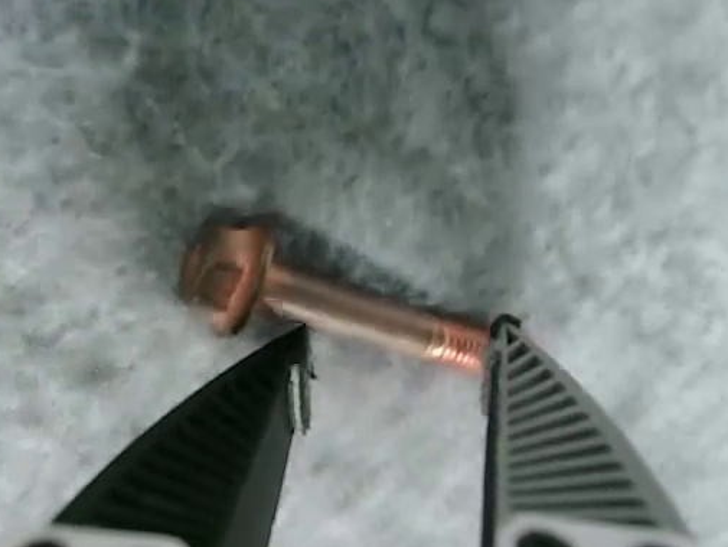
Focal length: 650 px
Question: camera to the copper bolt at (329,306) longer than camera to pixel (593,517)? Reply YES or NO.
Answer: YES.

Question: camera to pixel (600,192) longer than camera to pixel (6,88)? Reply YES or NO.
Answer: YES.

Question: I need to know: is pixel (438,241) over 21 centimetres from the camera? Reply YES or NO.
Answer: NO.

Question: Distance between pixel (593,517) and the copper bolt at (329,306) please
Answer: 6 centimetres.

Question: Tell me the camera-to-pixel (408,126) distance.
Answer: 12 centimetres.

